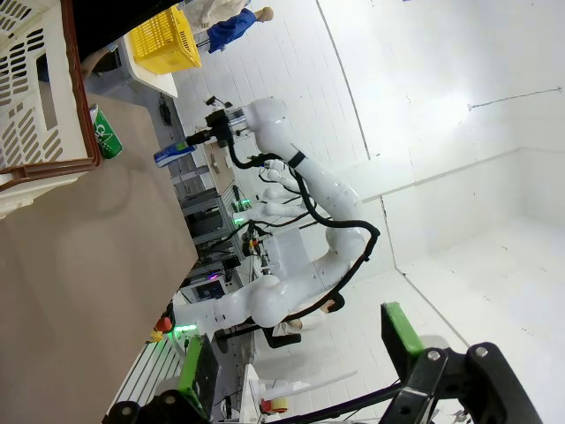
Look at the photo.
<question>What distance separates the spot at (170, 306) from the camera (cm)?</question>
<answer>about 95.7 centimeters</answer>
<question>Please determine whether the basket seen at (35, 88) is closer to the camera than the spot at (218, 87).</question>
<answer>yes</answer>
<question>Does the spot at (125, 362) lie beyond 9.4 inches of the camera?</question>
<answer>yes</answer>
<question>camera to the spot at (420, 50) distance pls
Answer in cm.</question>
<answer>about 330.1 centimeters</answer>
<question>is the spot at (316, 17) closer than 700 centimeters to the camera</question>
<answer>yes</answer>
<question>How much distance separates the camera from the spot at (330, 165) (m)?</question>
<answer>about 3.786 meters</answer>
